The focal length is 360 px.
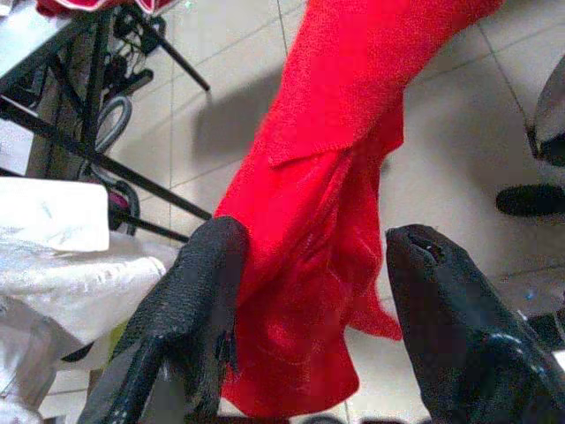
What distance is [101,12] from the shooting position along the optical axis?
0.460 meters

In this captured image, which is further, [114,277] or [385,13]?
[114,277]

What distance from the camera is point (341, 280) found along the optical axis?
0.152 meters

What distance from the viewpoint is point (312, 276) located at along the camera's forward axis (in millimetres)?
122

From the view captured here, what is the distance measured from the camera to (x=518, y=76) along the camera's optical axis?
851 millimetres

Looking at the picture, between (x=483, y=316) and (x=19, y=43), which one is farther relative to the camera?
(x=19, y=43)

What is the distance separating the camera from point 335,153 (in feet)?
0.348

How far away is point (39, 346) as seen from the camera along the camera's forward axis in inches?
20.48

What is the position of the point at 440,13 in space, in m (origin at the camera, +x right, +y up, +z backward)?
(0.043, 0.056, -0.099)

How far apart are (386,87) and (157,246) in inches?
26.91

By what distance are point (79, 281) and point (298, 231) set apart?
523mm

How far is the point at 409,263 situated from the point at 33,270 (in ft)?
1.905

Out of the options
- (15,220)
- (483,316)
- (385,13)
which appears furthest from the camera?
(15,220)

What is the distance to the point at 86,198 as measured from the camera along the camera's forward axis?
0.547 meters

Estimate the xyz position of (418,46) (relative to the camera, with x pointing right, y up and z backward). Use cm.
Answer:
(3.8, 4.7, -10.0)

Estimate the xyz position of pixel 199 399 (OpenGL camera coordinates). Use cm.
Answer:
(-1.5, -3.4, -6.4)

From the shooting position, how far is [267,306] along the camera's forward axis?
0.117 meters

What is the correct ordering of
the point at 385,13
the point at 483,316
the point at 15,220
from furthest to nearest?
the point at 15,220, the point at 385,13, the point at 483,316

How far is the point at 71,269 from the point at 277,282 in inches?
20.71

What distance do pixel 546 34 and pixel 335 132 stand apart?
3.424 feet

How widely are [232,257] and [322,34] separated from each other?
0.066m

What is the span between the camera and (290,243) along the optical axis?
106 millimetres

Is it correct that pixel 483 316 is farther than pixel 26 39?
No
